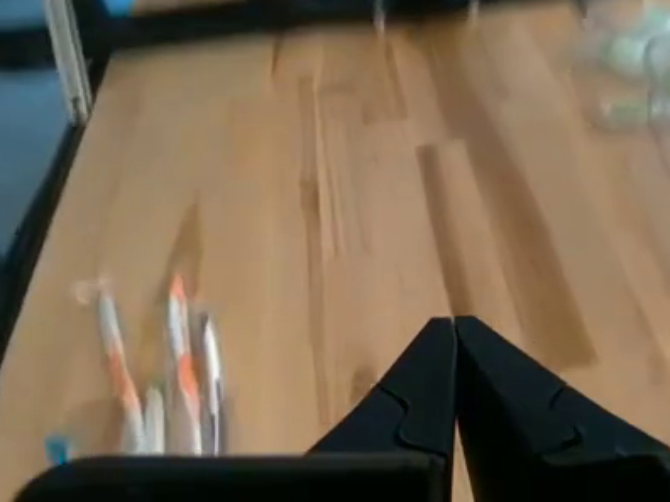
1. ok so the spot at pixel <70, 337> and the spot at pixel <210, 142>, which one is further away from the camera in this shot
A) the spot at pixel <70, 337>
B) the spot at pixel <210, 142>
B
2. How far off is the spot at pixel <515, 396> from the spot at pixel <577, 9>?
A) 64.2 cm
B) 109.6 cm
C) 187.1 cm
A
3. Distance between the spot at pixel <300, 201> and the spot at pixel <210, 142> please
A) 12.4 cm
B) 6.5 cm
A
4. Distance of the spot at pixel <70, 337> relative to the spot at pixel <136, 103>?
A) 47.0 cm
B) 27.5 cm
B
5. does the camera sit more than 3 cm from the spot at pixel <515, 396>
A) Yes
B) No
A
